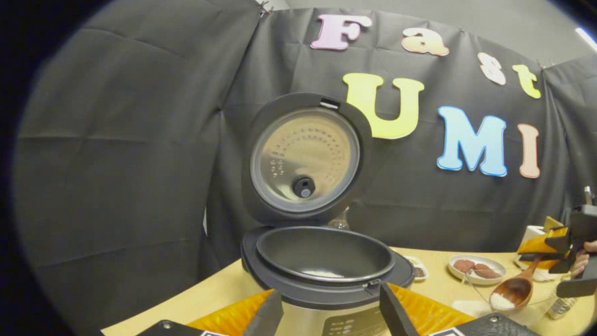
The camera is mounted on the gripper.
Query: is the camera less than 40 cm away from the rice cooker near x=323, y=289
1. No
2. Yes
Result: 2
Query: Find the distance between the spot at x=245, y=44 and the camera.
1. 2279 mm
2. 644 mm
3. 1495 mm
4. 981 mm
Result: 4
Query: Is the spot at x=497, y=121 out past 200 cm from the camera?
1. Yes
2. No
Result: 2
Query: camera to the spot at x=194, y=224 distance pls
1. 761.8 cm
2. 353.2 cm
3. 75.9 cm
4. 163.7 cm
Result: 3
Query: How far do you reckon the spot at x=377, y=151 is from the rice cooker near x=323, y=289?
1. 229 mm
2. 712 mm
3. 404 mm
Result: 2
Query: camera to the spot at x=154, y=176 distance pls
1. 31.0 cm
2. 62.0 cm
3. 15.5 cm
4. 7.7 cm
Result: 2
